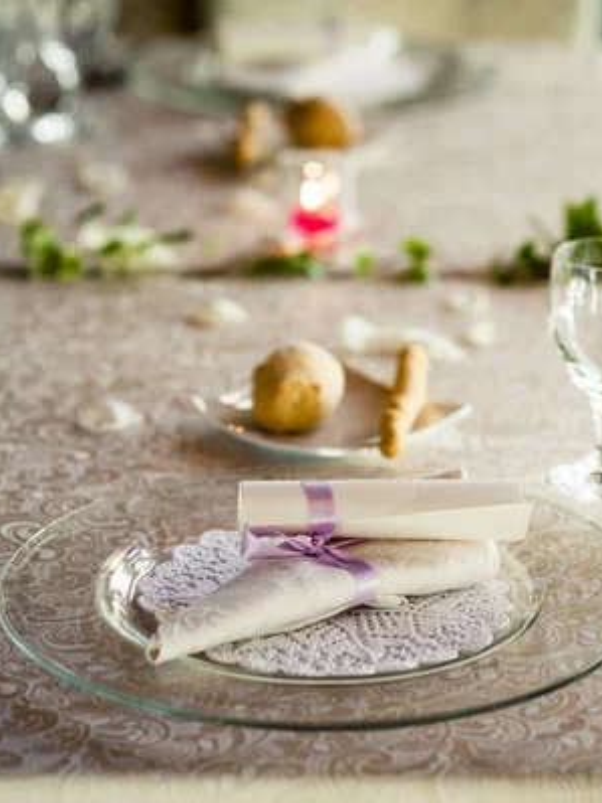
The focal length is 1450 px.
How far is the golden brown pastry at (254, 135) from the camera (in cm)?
230.5
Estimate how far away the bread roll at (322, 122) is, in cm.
225.6
